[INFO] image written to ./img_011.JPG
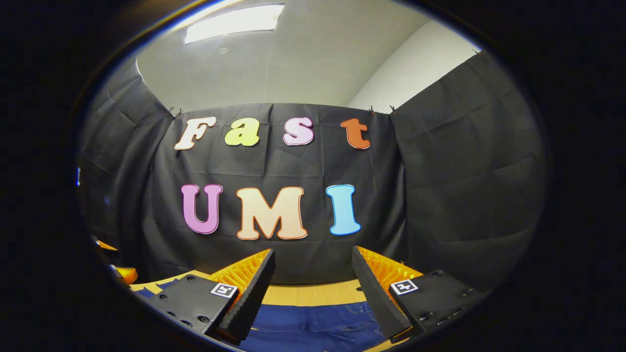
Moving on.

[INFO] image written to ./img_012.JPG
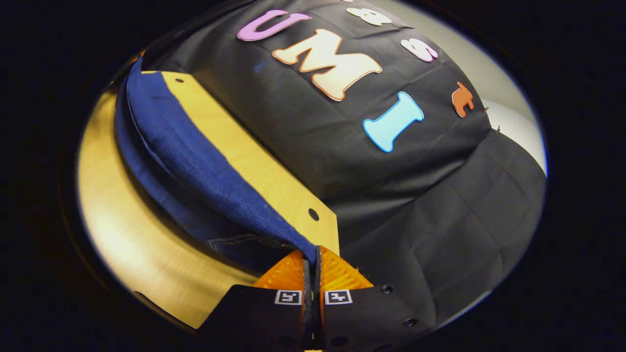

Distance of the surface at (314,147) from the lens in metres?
~0.529 metres
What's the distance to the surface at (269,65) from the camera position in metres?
~0.385 metres
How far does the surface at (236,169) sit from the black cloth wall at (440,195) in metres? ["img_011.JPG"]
~1.101 metres
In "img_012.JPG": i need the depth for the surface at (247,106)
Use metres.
~0.470 metres
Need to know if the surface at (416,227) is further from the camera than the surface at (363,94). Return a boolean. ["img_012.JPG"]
true
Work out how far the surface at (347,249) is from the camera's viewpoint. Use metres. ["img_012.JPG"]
~0.776 metres
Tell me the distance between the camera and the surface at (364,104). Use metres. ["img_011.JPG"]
~1.369 metres
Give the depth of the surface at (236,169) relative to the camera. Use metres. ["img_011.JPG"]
~0.739 metres
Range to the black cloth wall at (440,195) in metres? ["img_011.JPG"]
~0.637 metres
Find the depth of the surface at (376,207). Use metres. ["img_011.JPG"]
~0.793 metres
